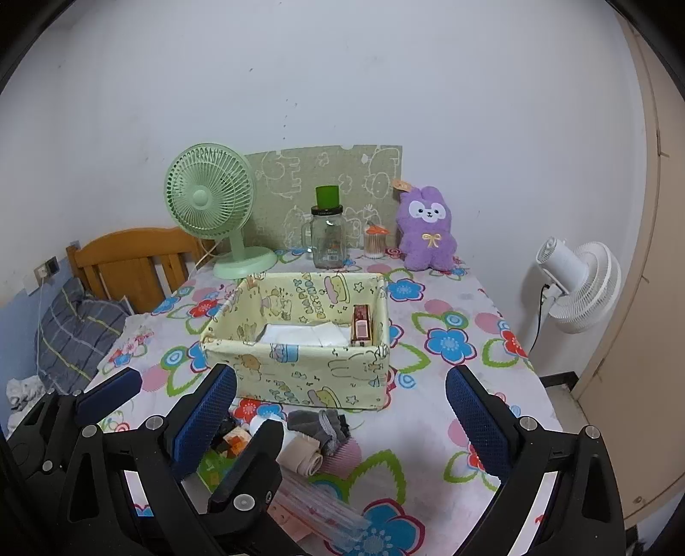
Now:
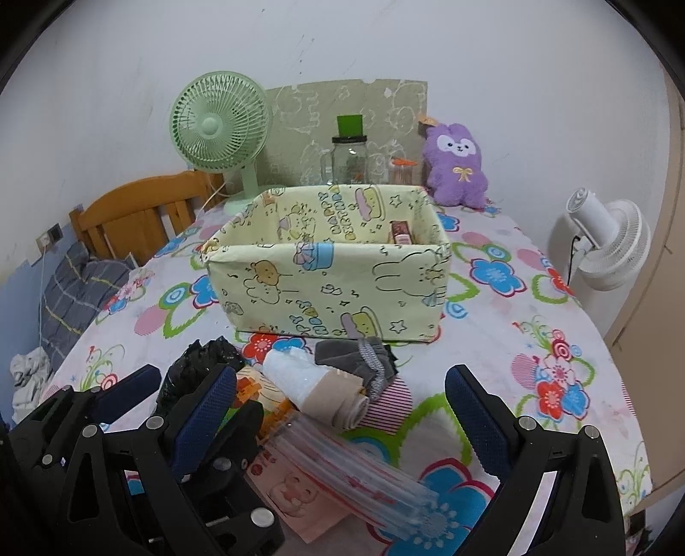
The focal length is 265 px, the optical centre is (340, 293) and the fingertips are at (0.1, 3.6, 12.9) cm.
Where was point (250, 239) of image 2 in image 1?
[237, 322]
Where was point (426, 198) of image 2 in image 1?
[382, 289]
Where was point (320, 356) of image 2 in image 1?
[291, 423]
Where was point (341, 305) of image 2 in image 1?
[307, 385]
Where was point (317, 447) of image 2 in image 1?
[287, 486]
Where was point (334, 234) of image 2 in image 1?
[308, 314]
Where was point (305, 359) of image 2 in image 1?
[280, 424]
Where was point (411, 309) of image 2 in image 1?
[360, 389]
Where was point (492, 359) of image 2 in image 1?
[432, 423]
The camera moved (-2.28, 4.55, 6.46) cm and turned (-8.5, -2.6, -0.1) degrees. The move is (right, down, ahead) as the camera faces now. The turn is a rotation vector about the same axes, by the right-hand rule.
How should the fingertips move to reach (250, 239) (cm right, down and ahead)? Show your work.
Match in image 1: (237, 322)
Lens distortion: too large to triangulate
Depth by eye: about 26.2 cm
Right of the camera: about -9.4 cm
Down from the camera: about -5.7 cm
Offset = (right, down, depth) - fingertips = (-9.4, -5.7, 26.2) - (0.1, 3.6, 12.9) = (-9.5, -9.3, 13.3) cm
Between the fingers? no
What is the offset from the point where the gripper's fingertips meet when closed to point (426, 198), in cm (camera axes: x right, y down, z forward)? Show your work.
Match in image 1: (382, 289)
Lens distortion: too large to triangulate
Depth by eye: about 24.6 cm
Right of the camera: about 8.7 cm
Down from the camera: about -9.7 cm
Offset = (right, down, depth) - fingertips = (8.7, -9.7, 24.6) - (0.1, 3.6, 12.9) = (8.6, -13.3, 11.7) cm
Between the fingers? no
